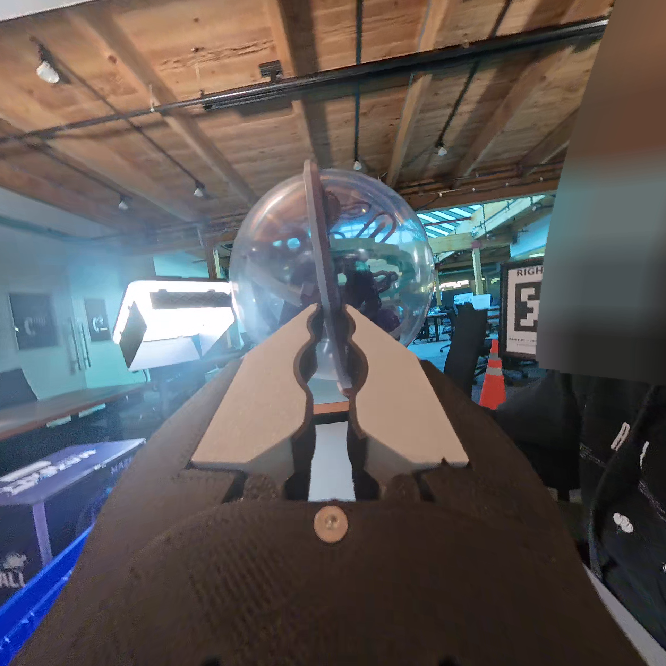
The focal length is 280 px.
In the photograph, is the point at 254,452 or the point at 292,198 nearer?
the point at 254,452

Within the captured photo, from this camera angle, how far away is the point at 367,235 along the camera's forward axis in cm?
15.3

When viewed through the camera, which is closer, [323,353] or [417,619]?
[417,619]

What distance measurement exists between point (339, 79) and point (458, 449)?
3065 mm

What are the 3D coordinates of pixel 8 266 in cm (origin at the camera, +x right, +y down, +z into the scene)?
(-443.7, -90.4, 382.5)

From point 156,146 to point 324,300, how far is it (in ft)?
15.081

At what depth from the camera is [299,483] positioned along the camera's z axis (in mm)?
494

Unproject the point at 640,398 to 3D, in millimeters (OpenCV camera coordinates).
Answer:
(341, 73, 310)

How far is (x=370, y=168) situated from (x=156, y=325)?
499.5 centimetres

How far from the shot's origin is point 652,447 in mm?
287

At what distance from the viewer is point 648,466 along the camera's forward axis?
0.288m

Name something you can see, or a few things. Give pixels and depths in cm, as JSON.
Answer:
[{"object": "maze ball", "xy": [378, 259], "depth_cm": 15.5}, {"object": "dark box", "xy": [47, 479], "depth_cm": 39.5}]

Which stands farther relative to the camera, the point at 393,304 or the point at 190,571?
the point at 393,304

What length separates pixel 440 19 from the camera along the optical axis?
7.040ft

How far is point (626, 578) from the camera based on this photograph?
0.293m

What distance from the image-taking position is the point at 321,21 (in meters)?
2.257

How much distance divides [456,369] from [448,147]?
4.370m

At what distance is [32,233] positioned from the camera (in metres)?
4.136
